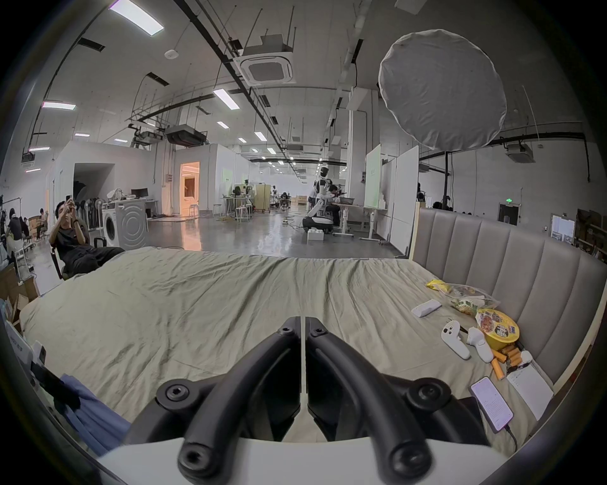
Let me check the distance from the surface at (219, 124) to the surface at (177, 287). Measure in m. A rough figure will do. Leave out the unit. 7.7
From the camera, how far is the surface at (163, 169) in m? A rough figure will do. Leave out the unit. 5.2
Could you check which is nearer to the camera, the surface at (339, 168) or the surface at (171, 337)? surface at (171, 337)
Range to the surface at (177, 287) in m? A rough figure will do. Leave out the unit. 0.6
From where this photo was taken, how far away is the surface at (235, 217) in m? A rough figure will do. Leave out the unit. 5.5
Is the camera more than 3 m away from the surface at (219, 124)? (Y/N) Y
What is the depth value of the surface at (276, 219) in m? A rough figure will do. Leave out the unit. 5.7
If you measured straight from the surface at (276, 219) to the surface at (163, 169) with a ruler, what would you get in m? A rough figure will do. Leave out the unit. 5.0
